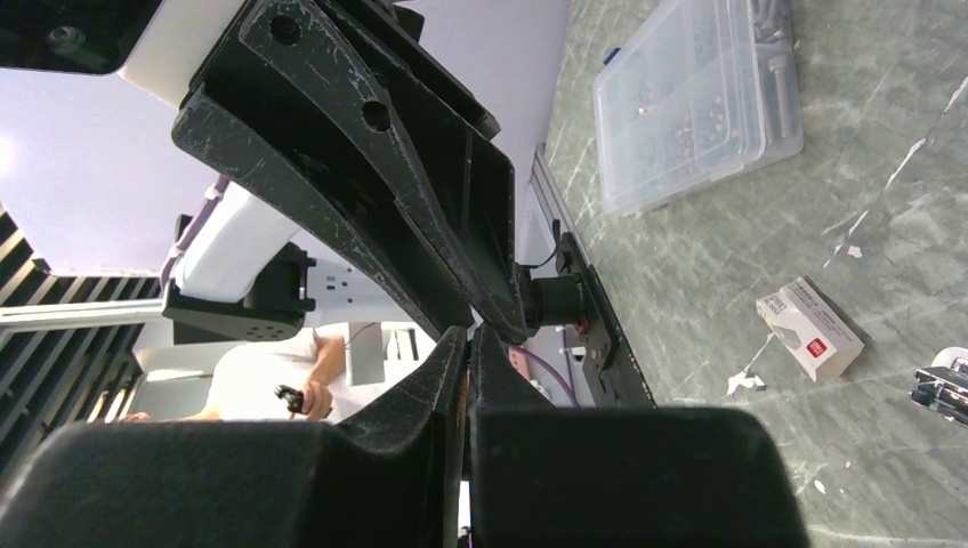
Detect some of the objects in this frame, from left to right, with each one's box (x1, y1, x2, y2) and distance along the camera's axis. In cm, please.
- clear plastic case: [594, 0, 804, 215]; 31.6 cm
- small cardboard box: [756, 277, 864, 381]; 26.2 cm
- silver metal part: [768, 55, 794, 138]; 29.0 cm

